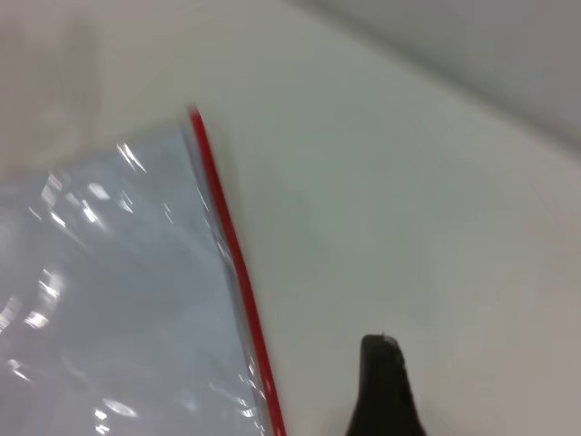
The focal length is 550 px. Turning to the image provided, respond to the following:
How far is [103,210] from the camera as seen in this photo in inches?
19.04

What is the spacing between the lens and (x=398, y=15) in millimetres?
522

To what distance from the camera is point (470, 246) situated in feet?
1.545

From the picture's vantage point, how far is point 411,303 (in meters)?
0.457

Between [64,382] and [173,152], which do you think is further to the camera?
[173,152]

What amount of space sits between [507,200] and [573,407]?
0.174 metres

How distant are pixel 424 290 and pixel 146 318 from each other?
23.1 cm

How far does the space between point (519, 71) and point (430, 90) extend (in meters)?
0.077

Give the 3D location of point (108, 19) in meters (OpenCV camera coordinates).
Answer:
(-0.172, -0.197, 0.541)

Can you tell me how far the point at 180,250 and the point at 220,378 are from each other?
112 mm

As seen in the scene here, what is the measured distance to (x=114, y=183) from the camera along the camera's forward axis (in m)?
0.491

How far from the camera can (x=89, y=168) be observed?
495 millimetres

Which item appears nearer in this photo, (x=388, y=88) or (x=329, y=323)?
(x=329, y=323)

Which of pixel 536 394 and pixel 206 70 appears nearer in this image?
pixel 536 394

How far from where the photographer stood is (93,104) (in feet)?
1.685

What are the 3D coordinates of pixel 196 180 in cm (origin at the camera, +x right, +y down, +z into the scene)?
(-7.9, -3.8, 49.1)

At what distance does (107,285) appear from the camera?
0.464 meters

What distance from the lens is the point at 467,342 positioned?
44.8cm

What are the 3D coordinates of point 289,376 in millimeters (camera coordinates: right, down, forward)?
(3, 123, 442)

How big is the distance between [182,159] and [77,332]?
0.171 metres

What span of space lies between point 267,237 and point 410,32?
0.792 feet
